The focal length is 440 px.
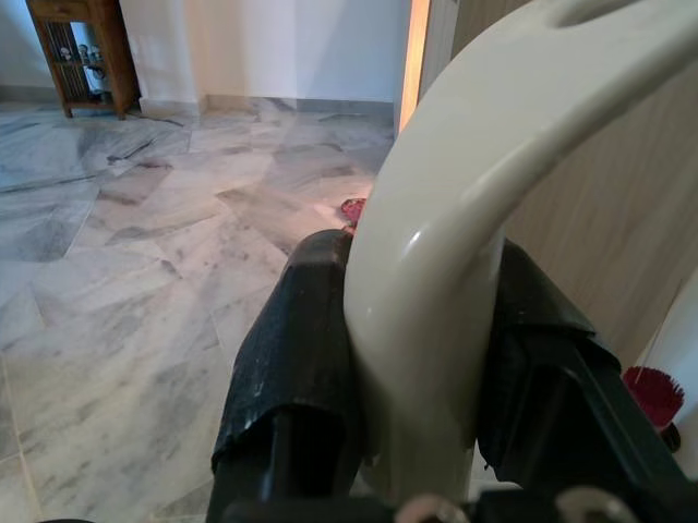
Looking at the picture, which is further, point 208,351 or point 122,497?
point 208,351

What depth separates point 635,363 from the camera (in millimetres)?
885

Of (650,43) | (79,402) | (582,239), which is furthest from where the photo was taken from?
(79,402)

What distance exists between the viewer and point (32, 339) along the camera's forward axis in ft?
3.63

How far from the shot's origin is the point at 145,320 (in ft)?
3.86

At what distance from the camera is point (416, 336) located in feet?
0.19

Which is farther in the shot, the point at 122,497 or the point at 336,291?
the point at 122,497

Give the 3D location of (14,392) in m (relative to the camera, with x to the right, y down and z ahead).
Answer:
(-0.754, 0.305, 0.982)

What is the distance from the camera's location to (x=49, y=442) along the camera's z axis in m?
0.89

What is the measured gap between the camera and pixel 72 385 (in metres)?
1.00

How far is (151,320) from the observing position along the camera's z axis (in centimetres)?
117.6

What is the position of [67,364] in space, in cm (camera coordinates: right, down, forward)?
(-68.2, 25.9, 104.9)

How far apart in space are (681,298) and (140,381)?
1.13 m

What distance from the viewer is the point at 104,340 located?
1.11 meters

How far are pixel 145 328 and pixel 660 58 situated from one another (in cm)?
125.7

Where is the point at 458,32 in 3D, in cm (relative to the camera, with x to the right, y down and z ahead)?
(14.6, -30.8, 60.6)

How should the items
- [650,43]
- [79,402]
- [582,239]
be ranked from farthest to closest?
[79,402]
[582,239]
[650,43]

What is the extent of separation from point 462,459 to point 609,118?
0.191 feet

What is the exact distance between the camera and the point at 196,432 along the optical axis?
920 millimetres

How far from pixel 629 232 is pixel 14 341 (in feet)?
4.56

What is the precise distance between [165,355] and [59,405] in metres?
0.23

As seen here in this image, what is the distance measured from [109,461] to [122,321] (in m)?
0.41

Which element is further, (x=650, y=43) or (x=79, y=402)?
(x=79, y=402)
